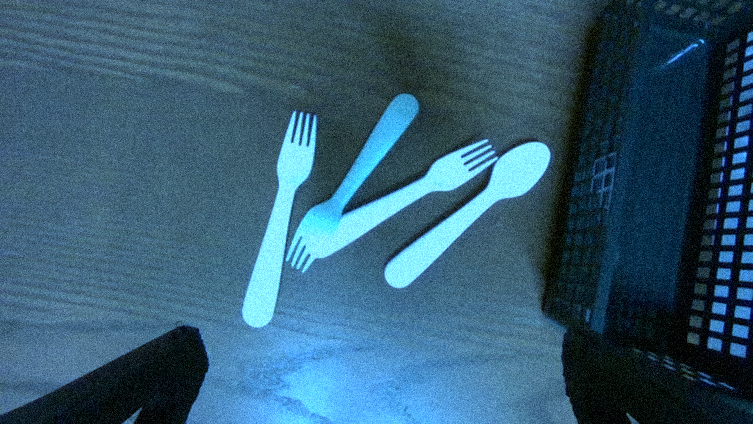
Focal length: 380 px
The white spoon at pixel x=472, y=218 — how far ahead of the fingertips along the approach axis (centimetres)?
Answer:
Around 19.3 cm to go.
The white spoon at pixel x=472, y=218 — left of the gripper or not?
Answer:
No
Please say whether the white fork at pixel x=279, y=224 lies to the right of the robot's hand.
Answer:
No
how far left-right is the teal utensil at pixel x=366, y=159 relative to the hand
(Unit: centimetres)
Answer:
About 0.9 cm to the left, I think.
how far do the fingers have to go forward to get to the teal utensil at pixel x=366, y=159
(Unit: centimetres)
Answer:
Around 21.4 cm to go.
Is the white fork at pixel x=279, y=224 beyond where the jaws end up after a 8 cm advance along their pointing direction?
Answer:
Yes
